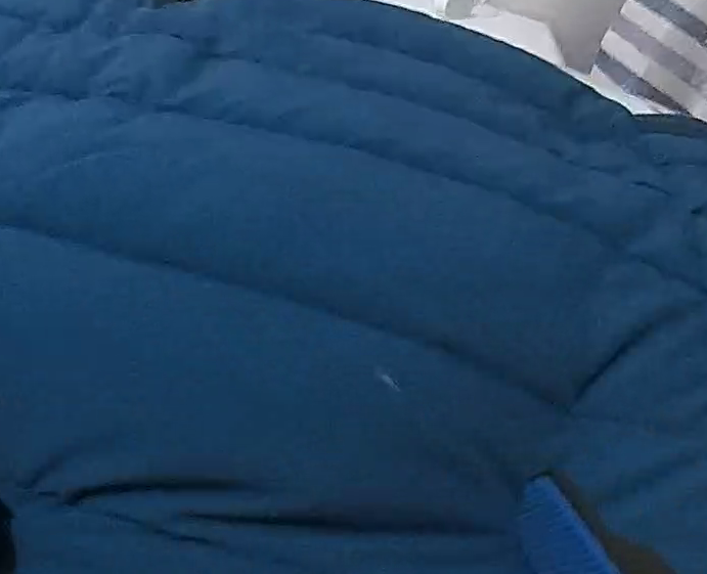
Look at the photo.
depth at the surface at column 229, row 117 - 6.4 in.
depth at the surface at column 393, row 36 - 9.5 in.
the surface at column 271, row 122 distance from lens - 6.4 in.
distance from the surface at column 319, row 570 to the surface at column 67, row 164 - 4.2 in.
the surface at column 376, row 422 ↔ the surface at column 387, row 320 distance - 0.9 in.
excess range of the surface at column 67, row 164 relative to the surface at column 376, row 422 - 0.9 in.
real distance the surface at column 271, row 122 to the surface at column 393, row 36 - 4.1 in.
